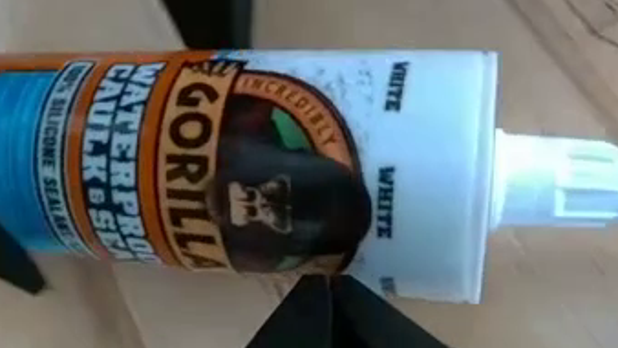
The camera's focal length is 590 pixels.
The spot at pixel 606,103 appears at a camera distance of one hundred forty millimetres.
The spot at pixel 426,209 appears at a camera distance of ninety-five millimetres.
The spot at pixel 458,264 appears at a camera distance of ninety-eight millimetres.
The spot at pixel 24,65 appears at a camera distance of one hundred twenty-seven millimetres.
